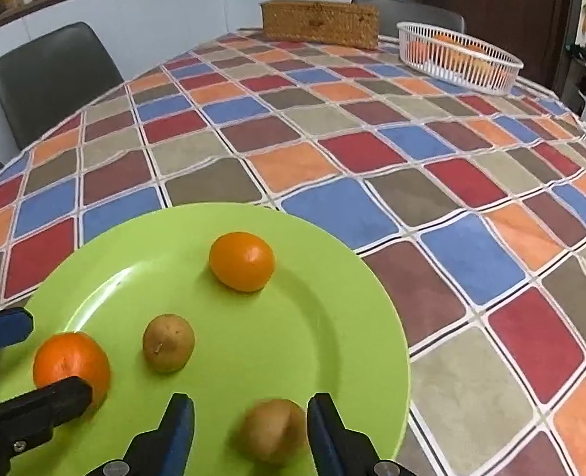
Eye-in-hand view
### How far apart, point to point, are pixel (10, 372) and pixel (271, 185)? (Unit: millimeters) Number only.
229

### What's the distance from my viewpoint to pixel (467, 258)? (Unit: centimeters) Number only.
23.4

